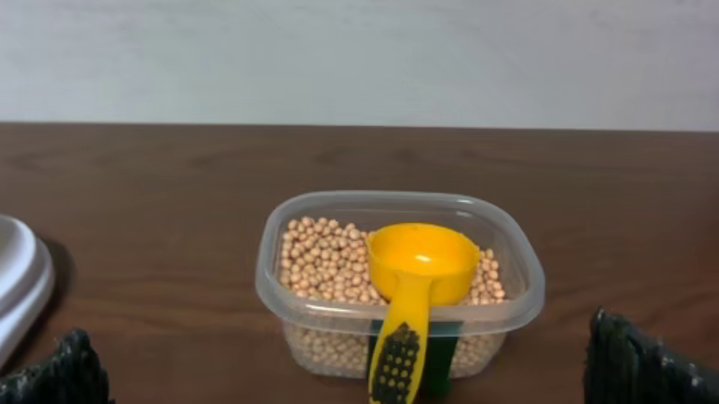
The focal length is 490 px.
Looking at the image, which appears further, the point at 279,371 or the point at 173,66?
the point at 173,66

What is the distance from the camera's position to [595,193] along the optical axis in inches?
20.09

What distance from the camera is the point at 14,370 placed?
0.916 ft

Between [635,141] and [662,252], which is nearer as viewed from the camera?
[662,252]

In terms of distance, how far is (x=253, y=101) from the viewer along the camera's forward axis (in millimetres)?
588

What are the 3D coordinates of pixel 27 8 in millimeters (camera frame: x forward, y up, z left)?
(511, 214, 366)

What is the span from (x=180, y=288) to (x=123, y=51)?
33.6 cm

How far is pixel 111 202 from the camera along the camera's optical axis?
0.441 meters

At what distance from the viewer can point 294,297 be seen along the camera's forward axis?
248 millimetres

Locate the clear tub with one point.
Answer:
[340, 352]

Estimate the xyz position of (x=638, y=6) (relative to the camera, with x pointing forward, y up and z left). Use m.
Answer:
(0.567, 0.222, -0.317)

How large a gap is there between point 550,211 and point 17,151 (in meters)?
0.568

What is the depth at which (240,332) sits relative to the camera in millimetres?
319

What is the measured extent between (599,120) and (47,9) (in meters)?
0.673

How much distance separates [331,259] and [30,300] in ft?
0.647

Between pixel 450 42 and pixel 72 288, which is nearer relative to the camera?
pixel 72 288

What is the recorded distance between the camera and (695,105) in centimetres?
63.7

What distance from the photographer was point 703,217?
0.482 m

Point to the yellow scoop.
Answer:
(414,271)
